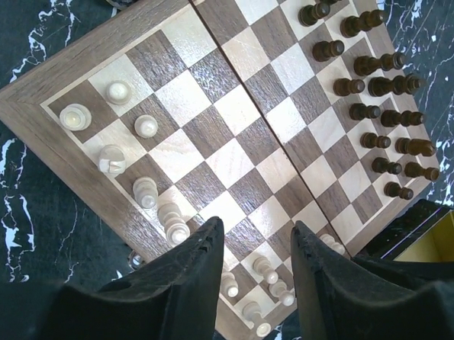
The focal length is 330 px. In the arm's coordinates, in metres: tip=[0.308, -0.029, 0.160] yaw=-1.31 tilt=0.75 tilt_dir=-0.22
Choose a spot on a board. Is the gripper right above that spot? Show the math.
Board: at (225, 163)
Where the gripper would land: (195, 176)
Gap right in the image ~ 0.024 m
Gap up in the image ~ 0.009 m
Image right, in the arm's axes = (cos(yaw), sin(yaw)) = (cos(-1.31), sin(-1.31)) = (0.258, -0.966)
Image up, in the arm's axes = (-sin(yaw), cos(yaw)) = (0.966, 0.258)
Move = gap right * image right + gap up * image up = 0.024 * (0.258, -0.966) + 0.009 * (0.966, 0.258) = (0.015, -0.021) m
Goal = tip + move = (0.308, -0.029) + (0.015, -0.021) = (0.323, -0.050) m
Length of the move = sqrt(0.015**2 + (-0.021)**2) = 0.026 m
Lined up (within 0.02 m)? 0.026 >= 0.02, so no
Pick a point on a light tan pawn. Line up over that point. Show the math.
Light tan pawn: at (252, 310)
Where the gripper would land: (195, 176)
Gap right in the image ~ 0.046 m
Gap up in the image ~ -0.127 m
Image right, in the arm's axes = (cos(yaw), sin(yaw)) = (cos(-1.31), sin(-1.31)) = (0.258, -0.966)
Image up, in the arm's axes = (-sin(yaw), cos(yaw)) = (0.966, 0.258)
Move = gap right * image right + gap up * image up = 0.046 * (0.258, -0.966) + (-0.127) * (0.966, 0.258) = (-0.111, -0.077) m
Goal = tip + move = (0.308, -0.029) + (-0.111, -0.077) = (0.197, -0.106) m
Length of the move = sqrt((-0.111)**2 + (-0.077)**2) = 0.135 m
Lined up to begin with (within 0.02 m)? 0.135 >= 0.02, so no
